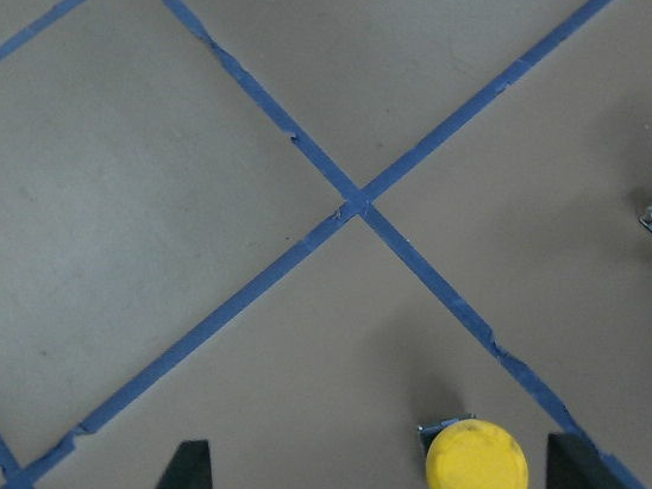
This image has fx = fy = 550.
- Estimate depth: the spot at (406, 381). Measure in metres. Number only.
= 0.294
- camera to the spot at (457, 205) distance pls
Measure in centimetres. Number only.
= 31.9
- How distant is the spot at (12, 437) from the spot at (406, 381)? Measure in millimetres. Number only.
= 217
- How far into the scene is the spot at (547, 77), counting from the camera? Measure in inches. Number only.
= 13.2
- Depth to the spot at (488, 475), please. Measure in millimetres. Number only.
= 208
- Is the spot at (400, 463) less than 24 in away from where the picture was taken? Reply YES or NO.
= YES.
